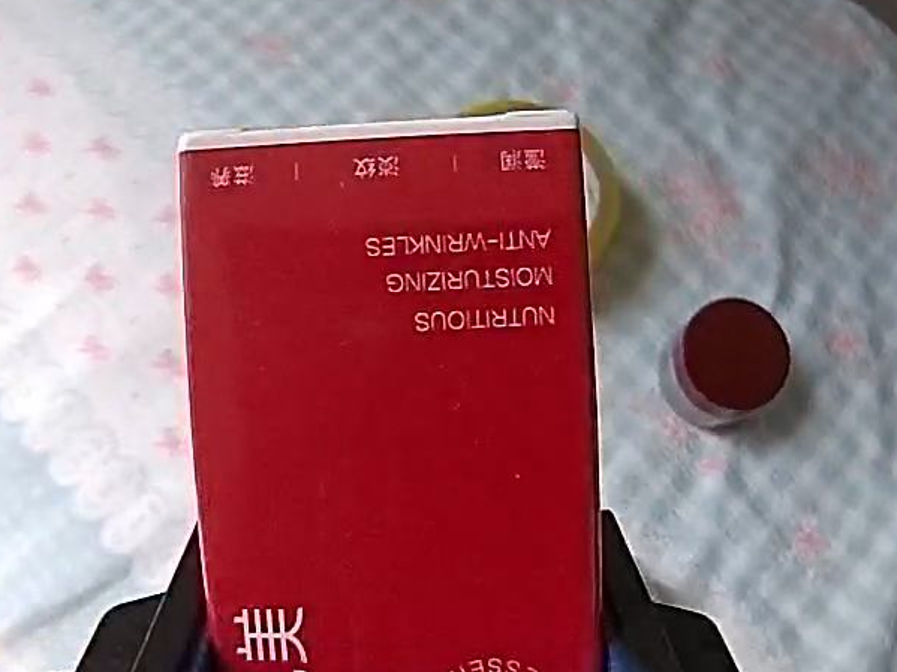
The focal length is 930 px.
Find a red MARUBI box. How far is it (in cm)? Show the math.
Position in the image: (391, 337)
Edges: (205, 570), (596, 547)
Apparent span = sqrt((596 - 205)**2 + (570 - 547)**2) = 392 px
Real span ~ 4.1 cm
Depth = focal length * real span / apparent span = 930 * 4.1 / 392 = 9.7 cm
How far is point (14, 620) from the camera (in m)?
0.397
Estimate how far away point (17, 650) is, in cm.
39.1
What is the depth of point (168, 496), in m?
0.425
